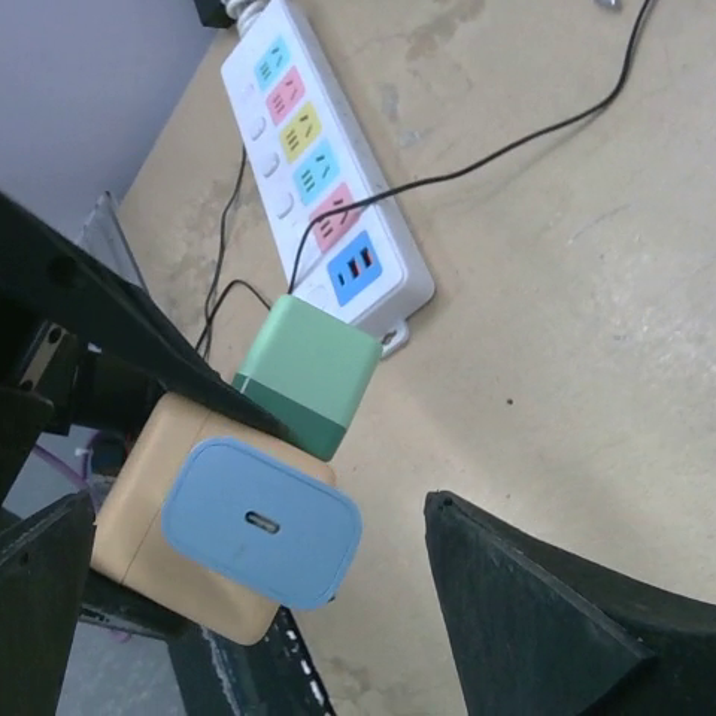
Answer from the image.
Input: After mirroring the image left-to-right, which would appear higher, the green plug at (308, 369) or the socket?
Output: the green plug
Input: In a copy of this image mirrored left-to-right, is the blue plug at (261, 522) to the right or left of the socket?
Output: left
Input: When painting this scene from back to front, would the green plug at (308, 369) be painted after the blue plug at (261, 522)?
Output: no
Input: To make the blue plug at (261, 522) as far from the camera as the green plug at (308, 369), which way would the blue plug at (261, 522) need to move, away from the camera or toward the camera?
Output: away from the camera
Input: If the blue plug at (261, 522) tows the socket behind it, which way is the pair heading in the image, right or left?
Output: right
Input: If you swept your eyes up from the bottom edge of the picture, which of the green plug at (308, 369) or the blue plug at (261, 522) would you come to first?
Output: the blue plug
